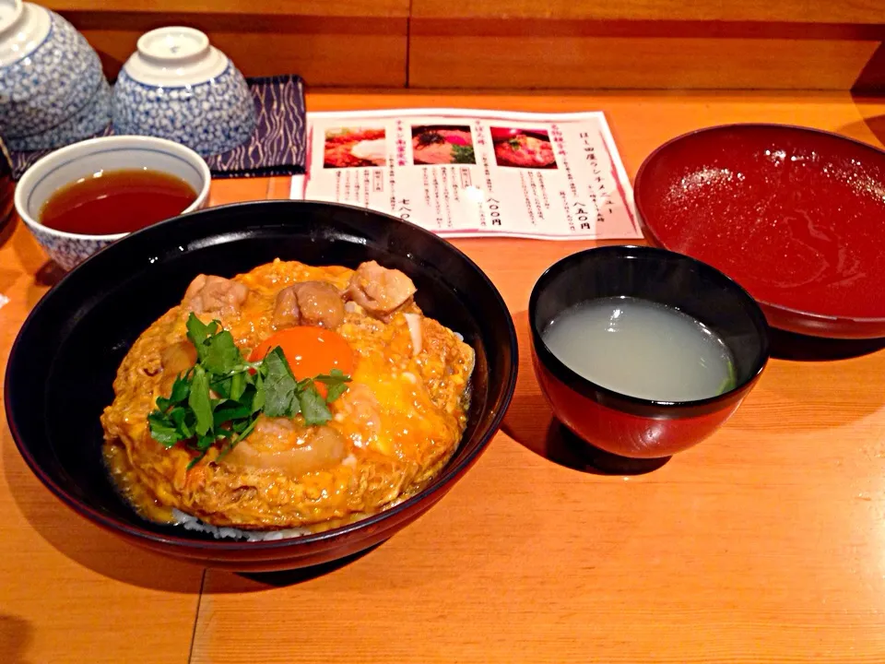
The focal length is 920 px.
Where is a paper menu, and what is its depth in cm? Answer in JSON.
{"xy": [474, 172], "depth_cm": 56.8}
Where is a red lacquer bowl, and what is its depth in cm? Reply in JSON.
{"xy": [663, 289], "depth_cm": 41.7}
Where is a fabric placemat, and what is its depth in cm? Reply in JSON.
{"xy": [265, 141], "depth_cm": 57.1}
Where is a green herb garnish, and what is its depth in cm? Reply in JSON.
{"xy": [234, 394], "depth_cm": 35.1}
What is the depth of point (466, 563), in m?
0.377
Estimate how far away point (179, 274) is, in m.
0.434
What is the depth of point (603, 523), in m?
0.393
